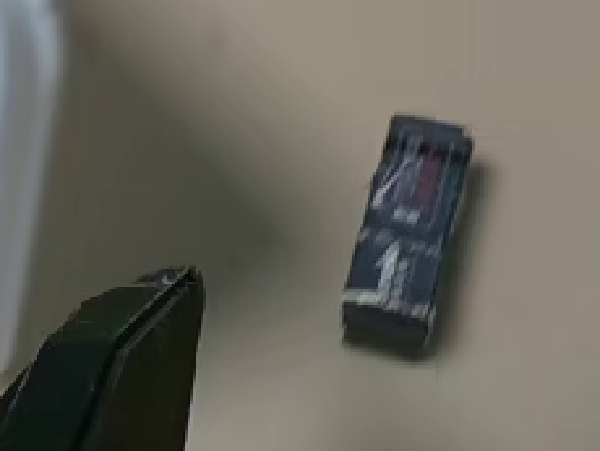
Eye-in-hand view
(1) Which way should the small block located at x=408, y=235 be pushed to move it toward the nearest side edge of the photo, right or left?
Solution: right
(2) With columns numbered from the left edge, is the column shift that would bring the small block located at x=408, y=235 to the centre negative or positive?
Solution: negative
